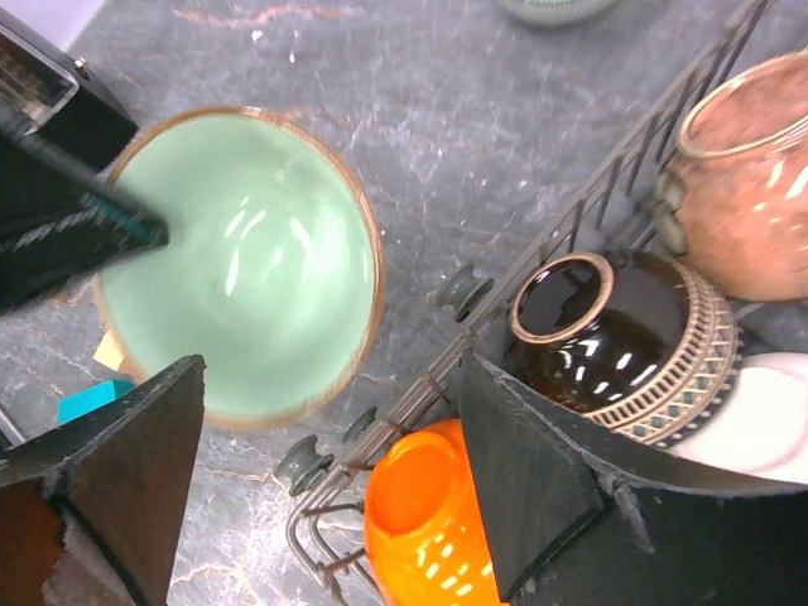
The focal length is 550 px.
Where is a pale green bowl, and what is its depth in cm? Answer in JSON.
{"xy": [255, 296], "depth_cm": 23.5}
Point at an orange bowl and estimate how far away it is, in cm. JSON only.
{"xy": [427, 546], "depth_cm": 23.7}
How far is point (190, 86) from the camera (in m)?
0.483
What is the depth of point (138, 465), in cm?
9.8
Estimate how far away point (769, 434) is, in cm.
21.3
